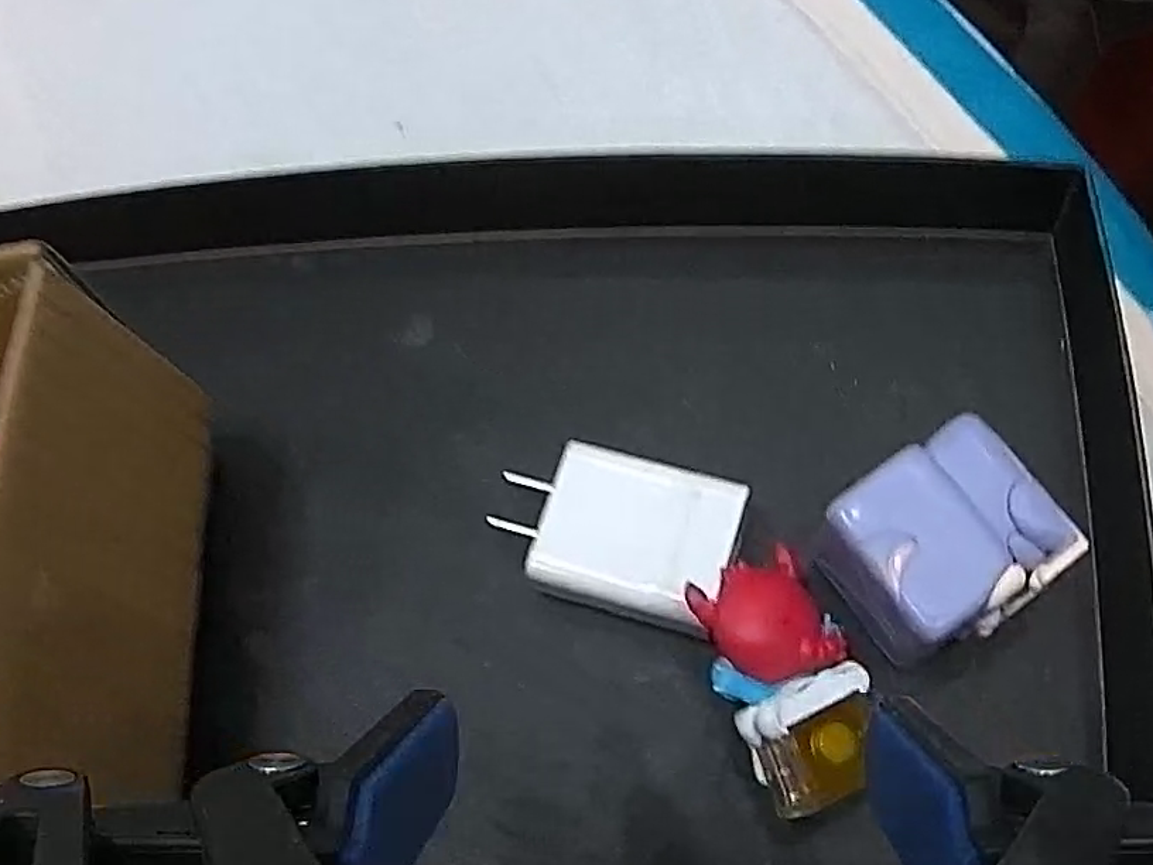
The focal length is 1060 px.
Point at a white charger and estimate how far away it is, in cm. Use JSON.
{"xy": [637, 536], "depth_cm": 24.2}
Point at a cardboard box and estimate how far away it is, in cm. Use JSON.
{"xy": [93, 519], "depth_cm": 19.9}
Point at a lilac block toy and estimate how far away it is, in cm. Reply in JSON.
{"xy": [948, 533], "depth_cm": 21.7}
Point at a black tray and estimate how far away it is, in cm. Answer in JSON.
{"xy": [630, 321], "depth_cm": 28.6}
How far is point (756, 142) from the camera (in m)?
0.31
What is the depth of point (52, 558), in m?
0.18
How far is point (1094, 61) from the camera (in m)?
0.41
